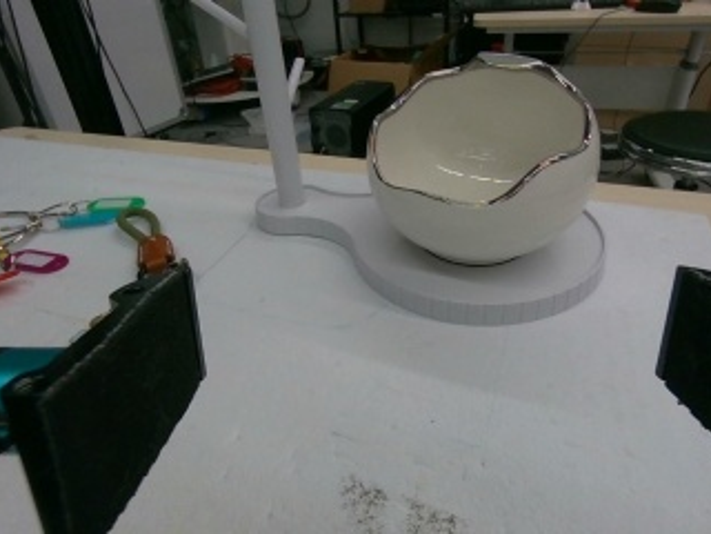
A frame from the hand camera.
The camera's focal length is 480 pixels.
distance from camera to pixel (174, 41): 2472 millimetres.
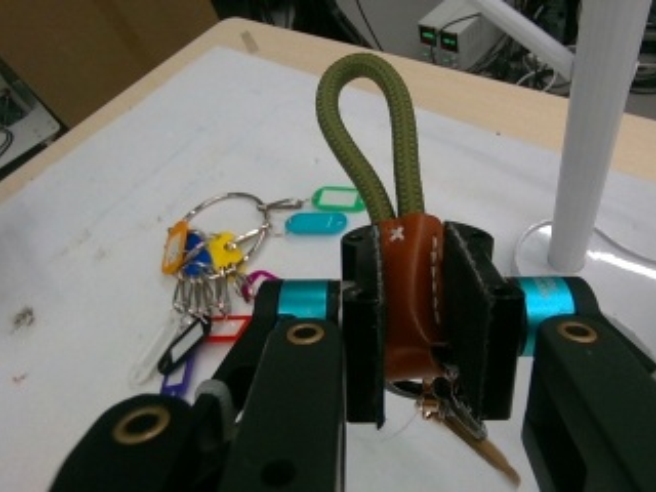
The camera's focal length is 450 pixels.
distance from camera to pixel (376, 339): 76 millimetres.
